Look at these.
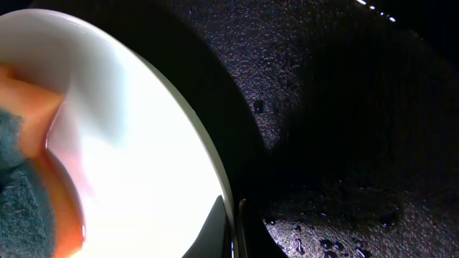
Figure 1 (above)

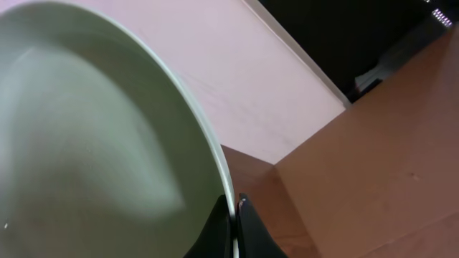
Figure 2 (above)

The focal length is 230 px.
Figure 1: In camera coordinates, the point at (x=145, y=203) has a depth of 117 mm.
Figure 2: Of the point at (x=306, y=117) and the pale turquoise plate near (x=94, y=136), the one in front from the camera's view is the pale turquoise plate near (x=94, y=136).
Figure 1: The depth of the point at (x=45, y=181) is 126 mm.
